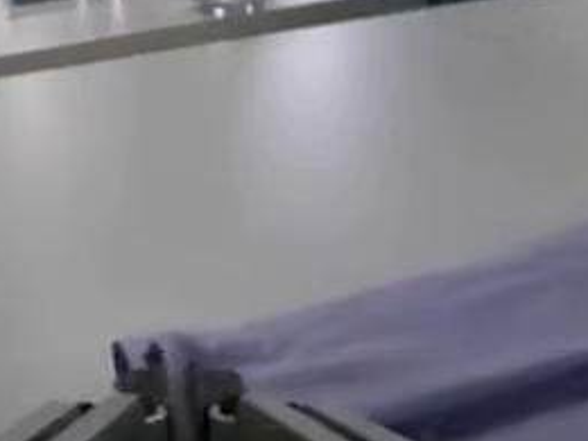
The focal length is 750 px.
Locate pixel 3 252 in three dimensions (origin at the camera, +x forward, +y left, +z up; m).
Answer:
(0.332, 0.136, -0.015)

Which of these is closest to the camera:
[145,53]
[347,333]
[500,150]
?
[347,333]

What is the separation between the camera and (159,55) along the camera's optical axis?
1.788 feet

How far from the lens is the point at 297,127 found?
0.448 metres

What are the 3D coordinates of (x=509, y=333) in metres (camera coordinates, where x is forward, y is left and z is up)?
(0.289, -0.075, -0.040)

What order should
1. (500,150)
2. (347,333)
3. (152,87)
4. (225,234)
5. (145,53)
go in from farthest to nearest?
(145,53)
(152,87)
(500,150)
(225,234)
(347,333)

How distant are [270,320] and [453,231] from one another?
11.1cm

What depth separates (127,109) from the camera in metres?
0.467

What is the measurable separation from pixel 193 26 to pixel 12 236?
32.7 cm

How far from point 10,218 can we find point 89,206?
40mm

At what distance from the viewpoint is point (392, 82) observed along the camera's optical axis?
50.6 cm

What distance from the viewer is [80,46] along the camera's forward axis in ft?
1.898

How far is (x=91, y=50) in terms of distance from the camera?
1.914 ft

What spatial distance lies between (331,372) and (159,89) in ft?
0.909

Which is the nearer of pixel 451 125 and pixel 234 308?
pixel 234 308

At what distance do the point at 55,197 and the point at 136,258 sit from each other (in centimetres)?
7.3

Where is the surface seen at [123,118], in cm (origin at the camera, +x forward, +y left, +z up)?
(45.4, 10.7, 6.4)

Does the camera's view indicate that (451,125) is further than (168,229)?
Yes

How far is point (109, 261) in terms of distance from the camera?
329mm

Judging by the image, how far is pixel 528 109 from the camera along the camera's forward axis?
47.3 cm

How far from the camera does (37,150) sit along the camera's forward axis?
41.7 cm

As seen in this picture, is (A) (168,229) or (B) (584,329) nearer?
(B) (584,329)

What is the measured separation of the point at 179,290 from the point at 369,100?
21.8cm
